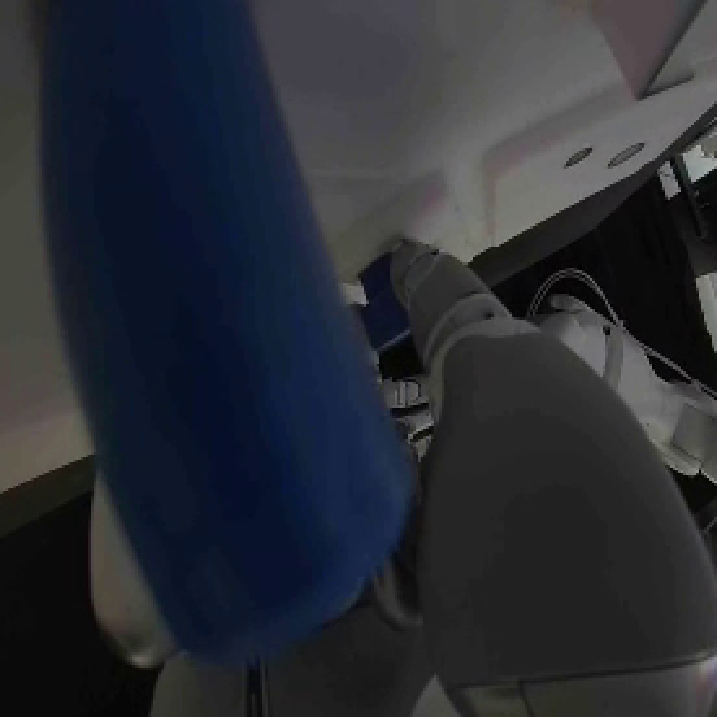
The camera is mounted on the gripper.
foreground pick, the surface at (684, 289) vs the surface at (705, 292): surface at (684, 289)
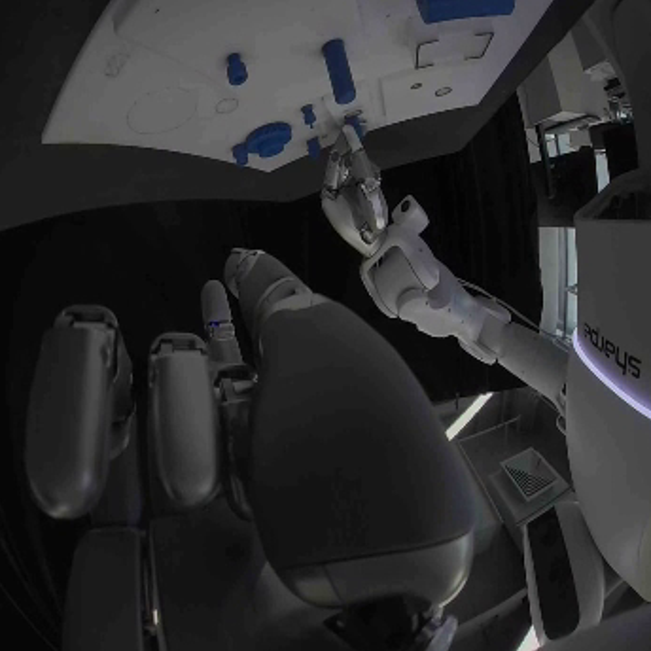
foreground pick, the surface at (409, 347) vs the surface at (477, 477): surface at (409, 347)
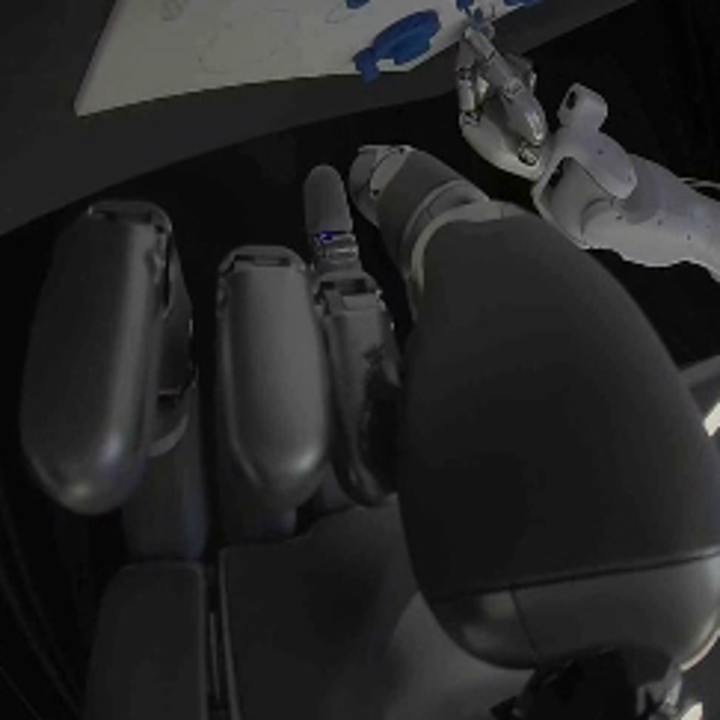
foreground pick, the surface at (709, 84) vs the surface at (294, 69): surface at (294, 69)
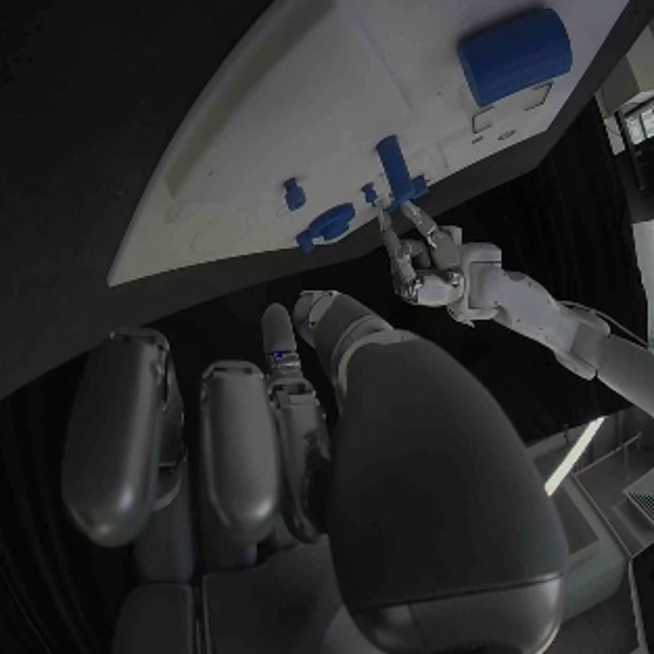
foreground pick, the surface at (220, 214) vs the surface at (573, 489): surface at (220, 214)
